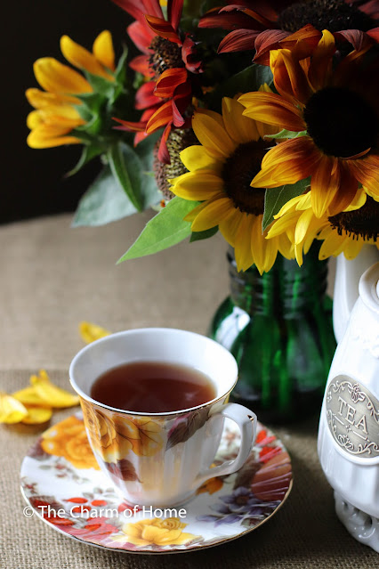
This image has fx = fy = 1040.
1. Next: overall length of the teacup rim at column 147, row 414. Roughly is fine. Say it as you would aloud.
Nine centimetres.
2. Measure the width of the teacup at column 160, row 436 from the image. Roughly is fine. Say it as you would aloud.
Nine centimetres.
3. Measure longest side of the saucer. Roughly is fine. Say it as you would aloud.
Fourteen centimetres.
